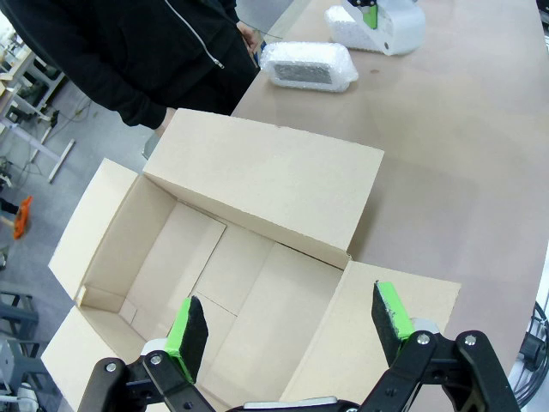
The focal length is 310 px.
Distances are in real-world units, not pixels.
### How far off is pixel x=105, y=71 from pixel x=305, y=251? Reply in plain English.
Estimated: 580 mm.

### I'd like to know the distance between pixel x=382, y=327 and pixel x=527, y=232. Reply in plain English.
It comes to 376 mm.

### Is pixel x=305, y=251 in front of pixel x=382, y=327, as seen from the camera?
nope

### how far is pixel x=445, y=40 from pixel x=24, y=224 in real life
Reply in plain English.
3359 mm

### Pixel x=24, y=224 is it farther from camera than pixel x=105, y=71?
yep

